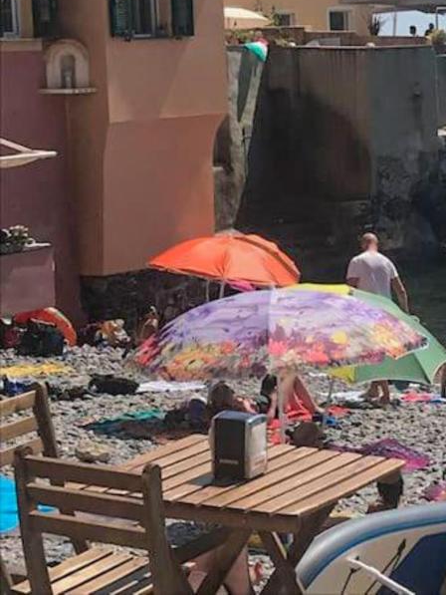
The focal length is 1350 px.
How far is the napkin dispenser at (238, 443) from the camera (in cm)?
549.2
